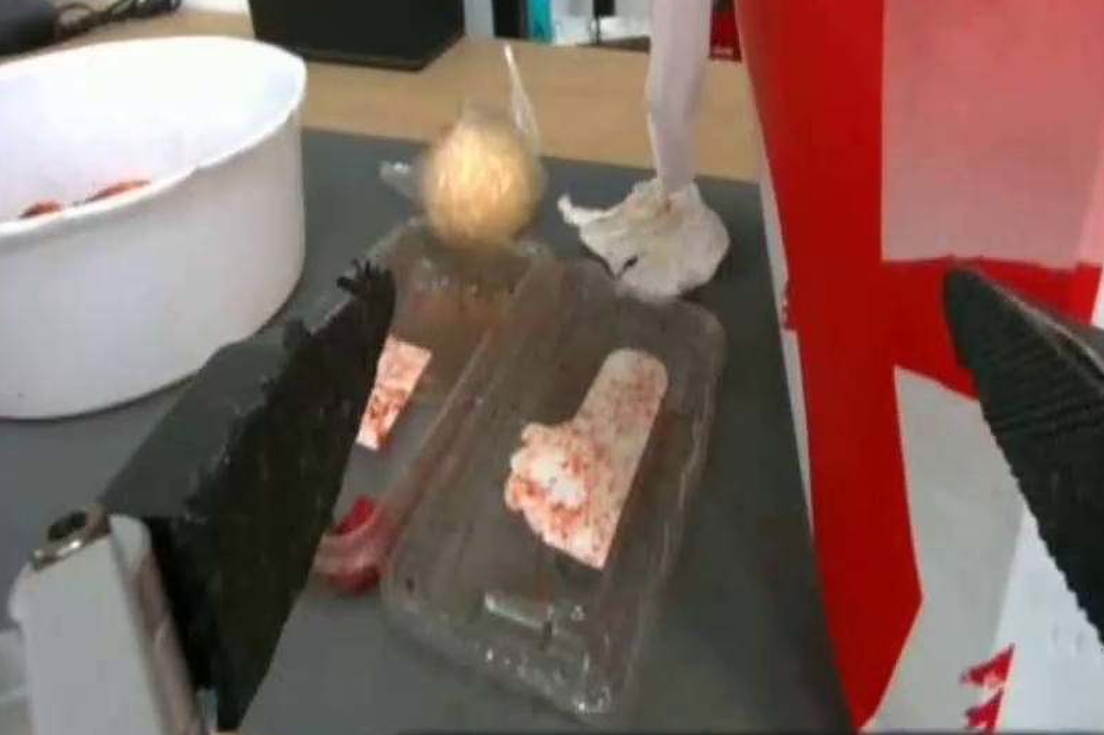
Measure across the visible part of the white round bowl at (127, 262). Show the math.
Actual span: about 22.6 cm
Opposite edges: (127, 42), (127, 398)
Apparent span = 398 - 42 = 356 px
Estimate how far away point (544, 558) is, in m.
0.299
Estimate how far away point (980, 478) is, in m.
0.162
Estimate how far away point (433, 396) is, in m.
0.368
